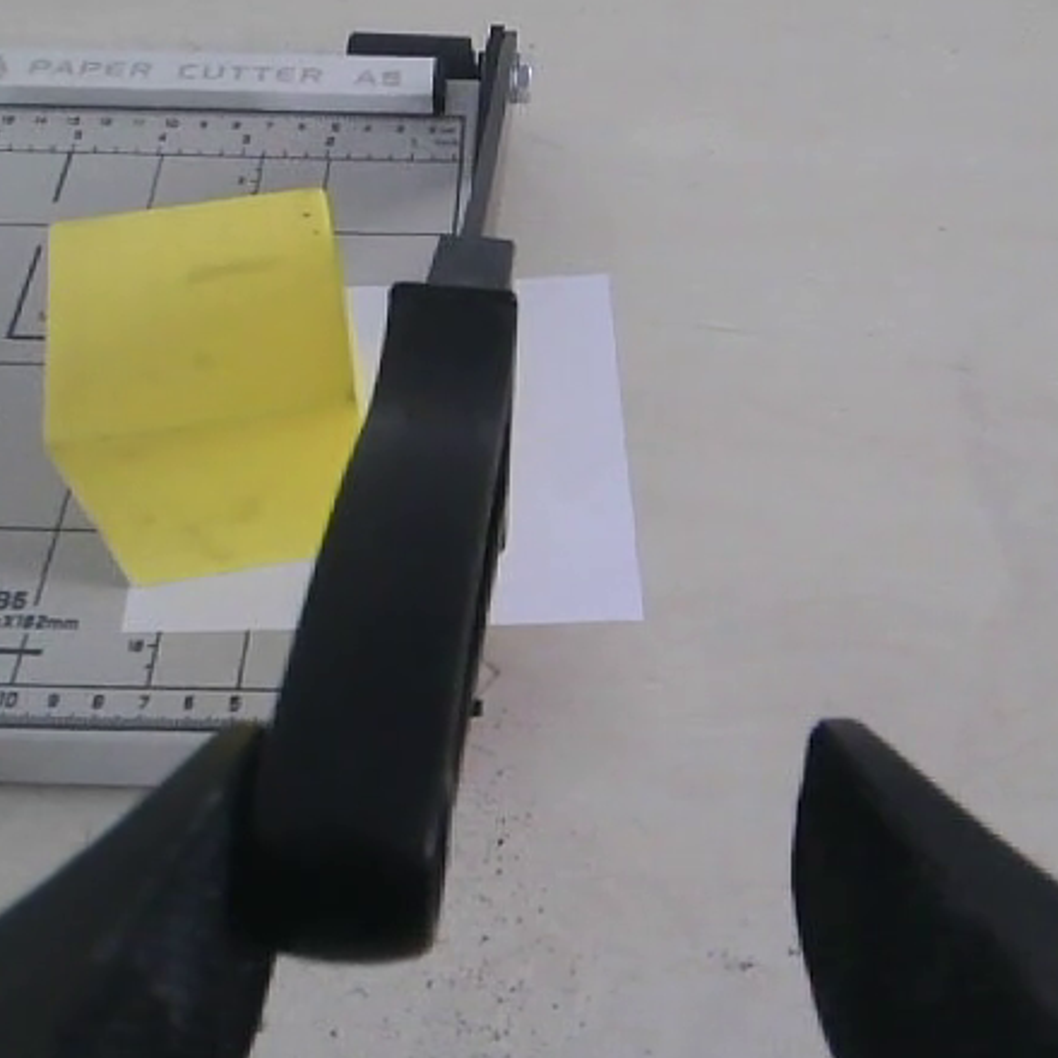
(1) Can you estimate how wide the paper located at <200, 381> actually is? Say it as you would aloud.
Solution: six centimetres
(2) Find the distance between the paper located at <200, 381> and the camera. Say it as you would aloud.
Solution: twenty-four centimetres
